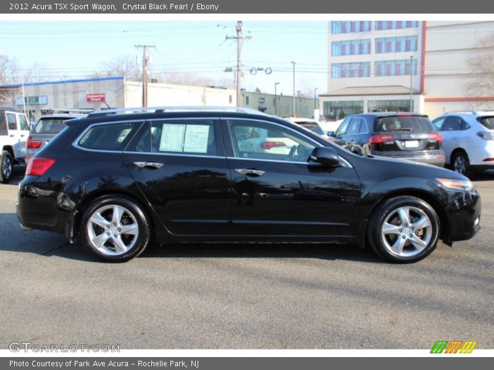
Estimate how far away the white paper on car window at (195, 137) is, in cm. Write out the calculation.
Edge pixels: (196, 124), (196, 153)
True span ≈ 31.7 cm
Span in the image = 153 - 124 = 29 px
Focal length ≈ 450 px
Distance from the camera = focal length × true span / span in the image = 450 × 31.7 / 29 = 491.9 cm
